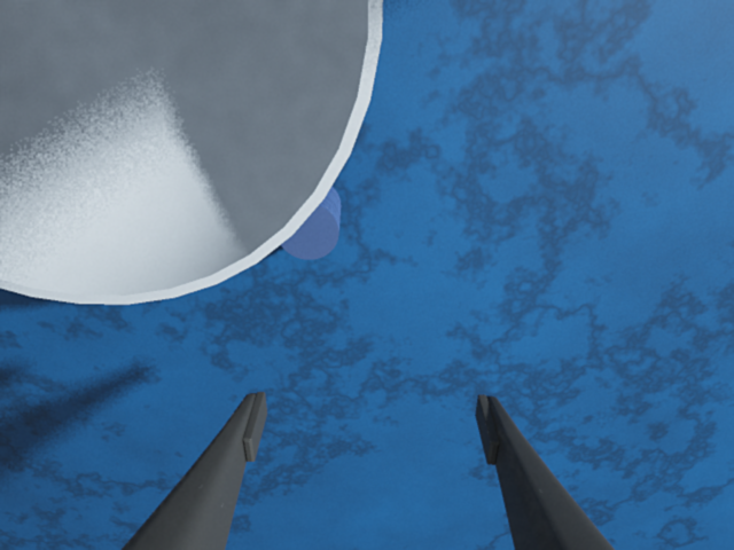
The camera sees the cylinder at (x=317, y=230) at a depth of 16.8 cm.
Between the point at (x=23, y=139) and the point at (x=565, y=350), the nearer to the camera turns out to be the point at (x=23, y=139).
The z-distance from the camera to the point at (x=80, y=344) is 22.1 cm.
